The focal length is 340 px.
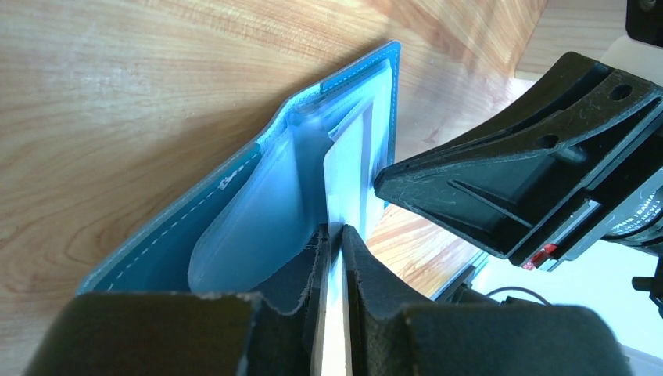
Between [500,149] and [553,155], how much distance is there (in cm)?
2.5

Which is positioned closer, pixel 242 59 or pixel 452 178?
pixel 242 59

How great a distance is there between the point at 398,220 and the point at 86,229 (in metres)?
0.20

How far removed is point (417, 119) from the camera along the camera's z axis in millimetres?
226

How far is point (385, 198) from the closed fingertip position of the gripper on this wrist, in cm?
3.8

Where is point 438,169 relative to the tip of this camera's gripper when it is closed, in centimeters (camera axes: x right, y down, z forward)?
(5.0, -2.8, 1.3)

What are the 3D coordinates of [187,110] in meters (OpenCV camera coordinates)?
(-0.044, -0.023, 0.098)

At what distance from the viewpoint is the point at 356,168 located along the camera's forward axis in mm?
151

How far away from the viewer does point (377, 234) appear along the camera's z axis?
23.6 cm

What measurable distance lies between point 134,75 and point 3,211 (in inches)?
1.63

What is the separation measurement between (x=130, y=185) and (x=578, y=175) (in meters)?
0.18

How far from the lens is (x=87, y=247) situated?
88mm

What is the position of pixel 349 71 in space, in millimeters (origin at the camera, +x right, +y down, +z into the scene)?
(5, -51, 144)

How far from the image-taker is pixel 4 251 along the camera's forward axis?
75mm

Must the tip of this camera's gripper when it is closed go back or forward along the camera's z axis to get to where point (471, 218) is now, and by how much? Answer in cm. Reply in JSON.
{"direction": "forward", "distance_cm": 3.2}

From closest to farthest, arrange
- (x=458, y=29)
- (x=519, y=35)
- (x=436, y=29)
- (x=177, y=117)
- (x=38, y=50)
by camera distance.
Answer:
(x=38, y=50) → (x=177, y=117) → (x=436, y=29) → (x=458, y=29) → (x=519, y=35)

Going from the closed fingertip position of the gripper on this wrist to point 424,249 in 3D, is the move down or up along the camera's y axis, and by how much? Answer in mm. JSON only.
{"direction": "down", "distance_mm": 40}

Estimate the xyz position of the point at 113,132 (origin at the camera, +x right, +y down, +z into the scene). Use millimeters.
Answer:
(-57, -15, 85)

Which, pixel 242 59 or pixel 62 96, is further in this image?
pixel 242 59

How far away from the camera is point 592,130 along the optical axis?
14.1cm

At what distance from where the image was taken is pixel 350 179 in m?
0.15

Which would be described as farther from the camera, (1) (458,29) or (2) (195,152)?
(1) (458,29)

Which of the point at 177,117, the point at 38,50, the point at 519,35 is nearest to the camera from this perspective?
the point at 38,50

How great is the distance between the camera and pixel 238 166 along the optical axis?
0.11m

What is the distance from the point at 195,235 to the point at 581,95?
182mm

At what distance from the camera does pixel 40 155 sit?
7.4 centimetres

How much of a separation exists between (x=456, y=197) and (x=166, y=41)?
143 millimetres
